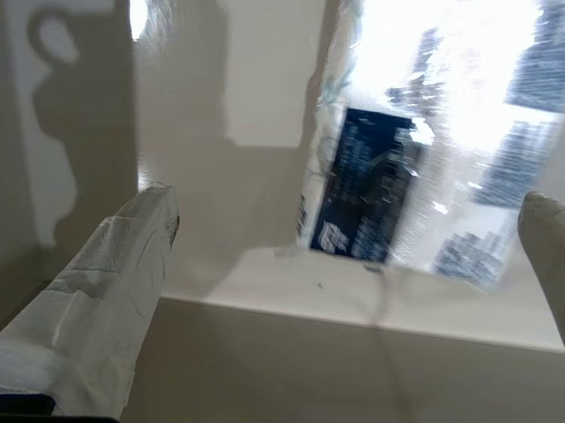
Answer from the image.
In this image, the depth of point (30, 208) is roughly 262 millimetres.
Comparing point (203, 167) with point (329, 50), the nearer to the camera is point (329, 50).
The scene depth at point (311, 150) is 226 millimetres.
Seen from the camera, the pack at (457, 143) lies at a depth of 197 millimetres.
